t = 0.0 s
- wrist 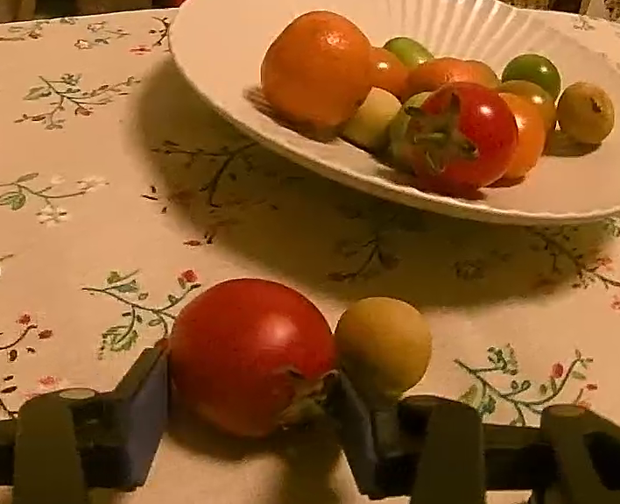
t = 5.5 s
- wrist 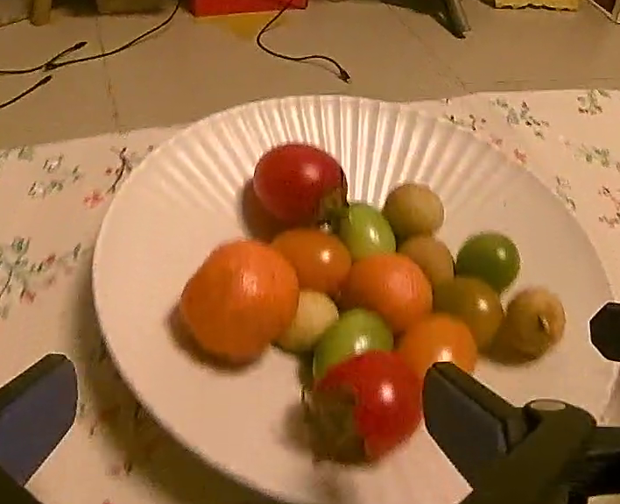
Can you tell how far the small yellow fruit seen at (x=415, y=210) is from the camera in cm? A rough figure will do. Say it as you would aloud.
twenty-nine centimetres
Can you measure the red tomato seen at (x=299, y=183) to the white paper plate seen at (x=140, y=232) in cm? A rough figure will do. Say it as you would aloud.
seven centimetres
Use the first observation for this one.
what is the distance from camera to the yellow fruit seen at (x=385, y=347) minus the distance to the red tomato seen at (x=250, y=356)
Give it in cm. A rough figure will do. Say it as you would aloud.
two centimetres
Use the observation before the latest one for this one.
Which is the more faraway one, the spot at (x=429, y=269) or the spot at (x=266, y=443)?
the spot at (x=429, y=269)
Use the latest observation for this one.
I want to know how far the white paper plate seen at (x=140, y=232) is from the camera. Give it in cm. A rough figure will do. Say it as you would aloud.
twenty-five centimetres
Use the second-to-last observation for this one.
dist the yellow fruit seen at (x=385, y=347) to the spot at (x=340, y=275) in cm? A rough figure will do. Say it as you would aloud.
five centimetres
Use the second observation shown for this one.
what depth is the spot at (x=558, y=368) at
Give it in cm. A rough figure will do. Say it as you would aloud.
twenty-four centimetres
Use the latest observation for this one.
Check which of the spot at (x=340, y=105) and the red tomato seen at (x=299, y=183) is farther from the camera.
the spot at (x=340, y=105)
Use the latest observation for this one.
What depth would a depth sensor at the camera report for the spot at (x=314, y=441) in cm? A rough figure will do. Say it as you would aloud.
twenty-one centimetres
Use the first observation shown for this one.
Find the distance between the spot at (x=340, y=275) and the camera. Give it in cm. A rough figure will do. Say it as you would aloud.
twenty-one centimetres
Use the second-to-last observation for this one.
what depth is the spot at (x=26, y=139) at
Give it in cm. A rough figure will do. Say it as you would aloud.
twenty-four centimetres
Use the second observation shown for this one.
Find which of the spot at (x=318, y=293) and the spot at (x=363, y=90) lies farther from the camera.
the spot at (x=363, y=90)
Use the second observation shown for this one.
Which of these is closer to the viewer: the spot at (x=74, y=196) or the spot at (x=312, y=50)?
the spot at (x=74, y=196)
